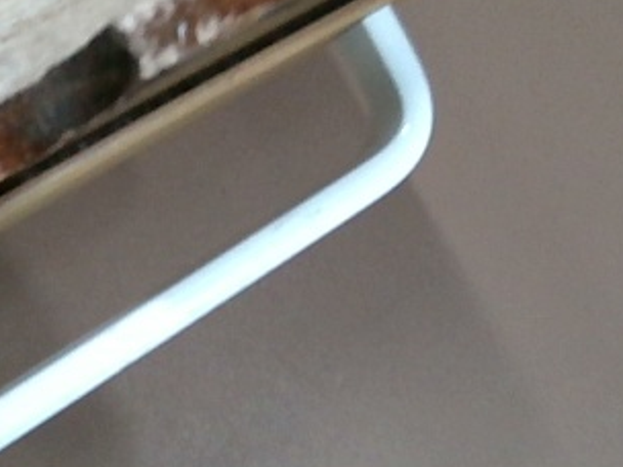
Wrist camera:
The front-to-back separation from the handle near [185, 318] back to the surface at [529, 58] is 21.5 cm.
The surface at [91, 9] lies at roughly 16.2 cm from the camera.
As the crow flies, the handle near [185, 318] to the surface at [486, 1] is 25.8 cm.
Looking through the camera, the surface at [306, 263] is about 29.8 cm away.
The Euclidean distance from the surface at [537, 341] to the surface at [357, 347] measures 7.9 cm.
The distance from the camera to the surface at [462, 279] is 32.1 cm.
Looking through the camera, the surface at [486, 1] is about 34.6 cm away.
